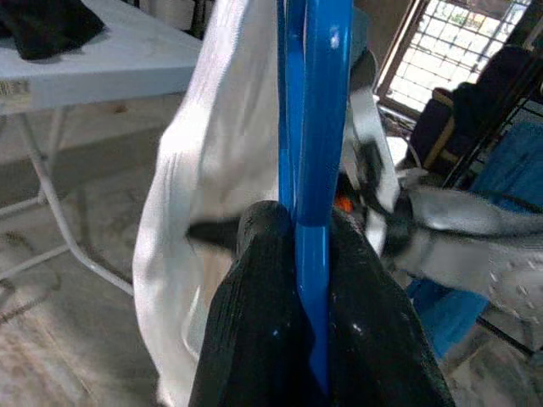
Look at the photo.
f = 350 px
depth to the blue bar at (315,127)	6.0 centimetres
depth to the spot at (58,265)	104.2 centimetres
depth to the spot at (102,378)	85.3 centimetres
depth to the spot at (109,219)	124.0 centimetres
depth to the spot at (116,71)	46.9 centimetres
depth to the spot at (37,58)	42.7 centimetres
